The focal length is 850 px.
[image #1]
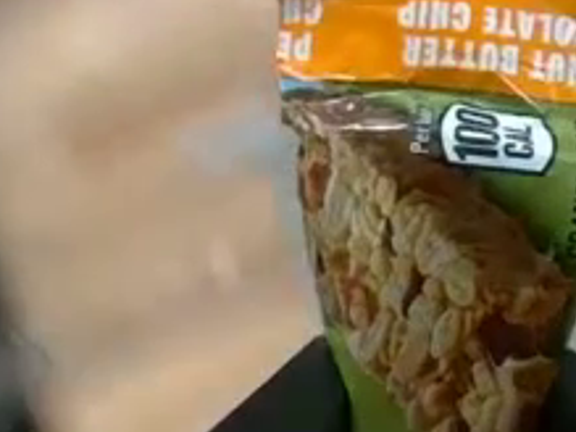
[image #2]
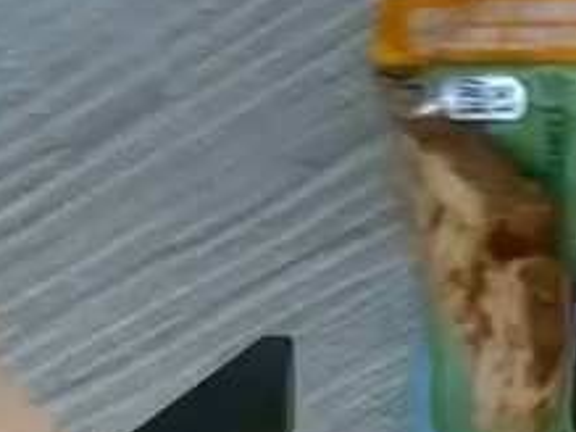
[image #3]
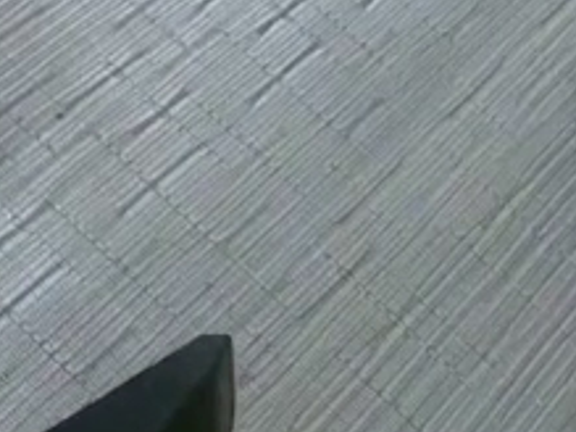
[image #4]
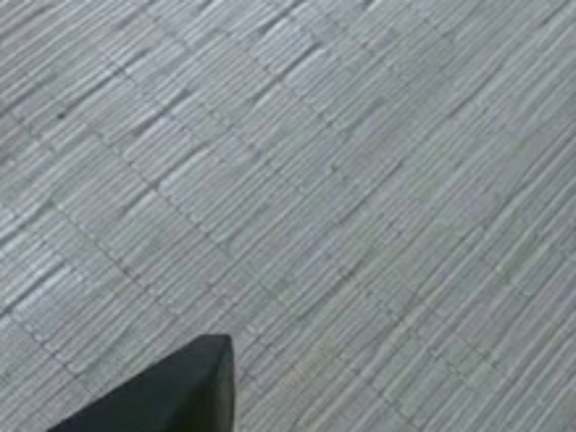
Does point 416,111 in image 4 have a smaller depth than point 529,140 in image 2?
no

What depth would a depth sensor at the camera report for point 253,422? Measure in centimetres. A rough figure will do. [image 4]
26

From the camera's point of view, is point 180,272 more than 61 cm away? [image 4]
no

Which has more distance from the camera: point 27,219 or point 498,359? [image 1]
point 27,219

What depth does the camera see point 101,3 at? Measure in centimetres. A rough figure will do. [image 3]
31

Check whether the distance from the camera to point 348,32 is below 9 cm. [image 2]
no

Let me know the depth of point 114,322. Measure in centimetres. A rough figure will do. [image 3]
27

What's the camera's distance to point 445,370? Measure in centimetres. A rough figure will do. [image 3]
27

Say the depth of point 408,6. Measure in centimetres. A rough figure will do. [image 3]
32

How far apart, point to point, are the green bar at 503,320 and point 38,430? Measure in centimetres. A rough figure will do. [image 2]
9

